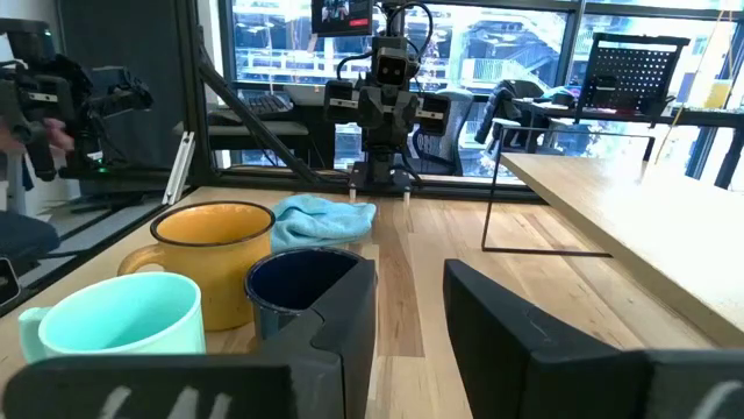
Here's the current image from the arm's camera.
The sideways correction needed to align the end effector with the teal mug at <130, 315> is 19 cm to the left.
Counting only the direction the gripper points, the teal mug at <130, 315> is ahead of the jaw tips by 13 cm.
To be level with the handle at <151, 255>, the gripper must still advance 20 cm.
With the gripper as reference, the soft blue cloth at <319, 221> sits to the left.
Aligning the TCP with the amber mug at <226, 250> requires a shift to the left.
Centering the tool tip on the handle at <151, 255> calls for a sideways translation of 21 cm to the left.
Measured along the approach axis, the fingertips are short of the soft blue cloth by 40 cm.
The amber mug at <226, 250> appears at a camera distance of 33 cm.
